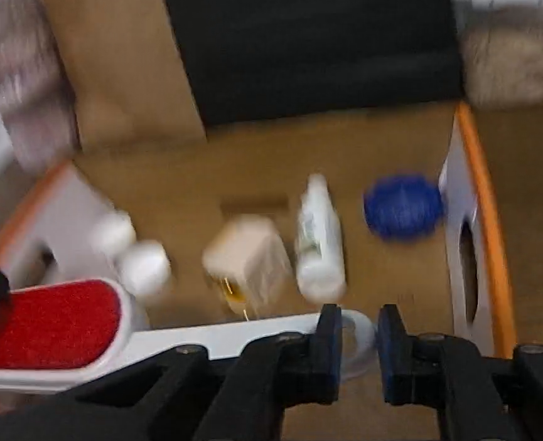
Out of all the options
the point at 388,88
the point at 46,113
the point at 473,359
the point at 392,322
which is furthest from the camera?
the point at 46,113

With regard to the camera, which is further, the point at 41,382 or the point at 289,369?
the point at 41,382

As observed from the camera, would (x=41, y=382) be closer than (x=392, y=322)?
No

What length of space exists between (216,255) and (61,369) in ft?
0.470

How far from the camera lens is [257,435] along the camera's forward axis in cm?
6.4

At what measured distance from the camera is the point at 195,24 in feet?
1.313

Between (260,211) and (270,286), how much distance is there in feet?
0.320

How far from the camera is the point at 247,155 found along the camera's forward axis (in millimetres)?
342

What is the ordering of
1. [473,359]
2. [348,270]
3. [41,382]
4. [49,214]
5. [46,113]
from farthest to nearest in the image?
[46,113], [49,214], [348,270], [41,382], [473,359]

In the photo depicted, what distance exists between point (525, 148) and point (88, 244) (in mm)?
371

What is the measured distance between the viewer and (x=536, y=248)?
0.261 m

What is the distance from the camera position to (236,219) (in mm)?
371

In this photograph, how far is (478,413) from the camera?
64 mm

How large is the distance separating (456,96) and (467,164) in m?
0.164

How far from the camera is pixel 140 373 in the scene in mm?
85

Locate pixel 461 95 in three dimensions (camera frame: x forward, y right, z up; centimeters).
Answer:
(38.2, 16.7, 11.2)

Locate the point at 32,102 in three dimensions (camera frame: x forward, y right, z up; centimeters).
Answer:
(52.3, -30.8, 14.2)

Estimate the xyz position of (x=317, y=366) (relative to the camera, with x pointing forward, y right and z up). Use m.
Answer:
(0.093, 0.009, -0.030)

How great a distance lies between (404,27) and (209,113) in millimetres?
207

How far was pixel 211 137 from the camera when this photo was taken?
34.3cm

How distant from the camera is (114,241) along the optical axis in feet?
1.214

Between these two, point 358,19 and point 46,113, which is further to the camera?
point 46,113

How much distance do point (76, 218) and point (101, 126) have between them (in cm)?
21.3
